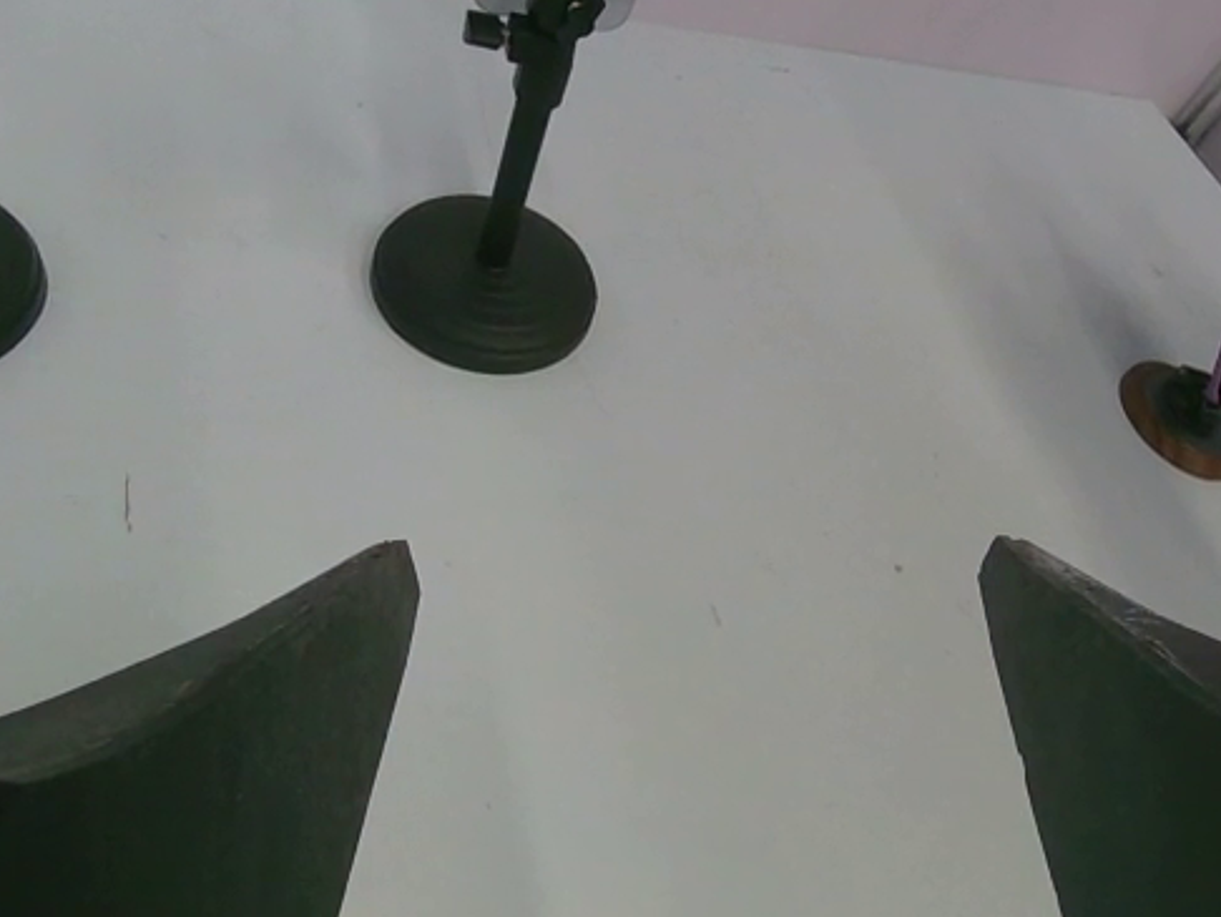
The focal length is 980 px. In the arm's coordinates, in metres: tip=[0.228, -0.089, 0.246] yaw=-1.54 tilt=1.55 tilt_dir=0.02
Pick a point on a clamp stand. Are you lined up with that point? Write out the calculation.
Clamp stand: pixel (478, 280)
Spot straight below the gripper: (468, 904)
Offset right in the image ≈ -0.038 m
Offset up in the image ≈ 0.273 m
Image right, in the arm's axes = (cos(yaw), sin(yaw)) = (cos(-1.54), sin(-1.54)) = (0.031, -1.000)
Image up, in the arm's axes = (-sin(yaw), cos(yaw)) = (1.000, 0.031)
Move = offset right * image right + offset up * image up = -0.038 * (0.031, -1.000) + 0.273 * (1.000, 0.031) = (0.272, 0.046) m
Target = tip + move = (0.228, -0.089) + (0.272, 0.046) = (0.500, -0.043) m
Distance to move = sqrt(0.272^2 + 0.046^2) = 0.276 m
Lined up (within 0.02 m)? 0.276 >= 0.02, so no
